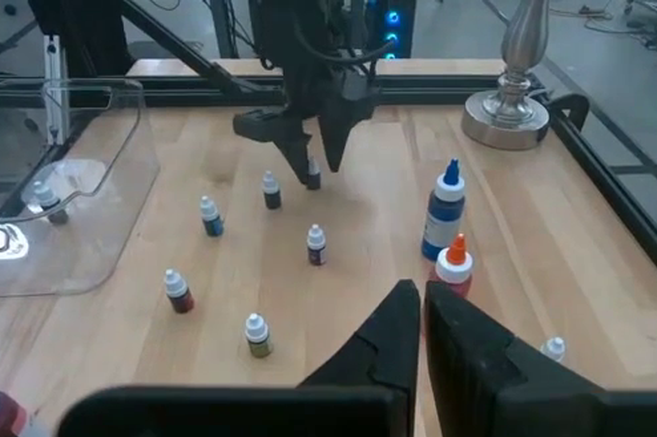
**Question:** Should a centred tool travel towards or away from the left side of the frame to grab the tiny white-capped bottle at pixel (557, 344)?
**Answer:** Away from

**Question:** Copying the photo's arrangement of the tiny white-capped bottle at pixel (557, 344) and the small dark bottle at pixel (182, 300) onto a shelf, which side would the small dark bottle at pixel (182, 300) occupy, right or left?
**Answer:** Left

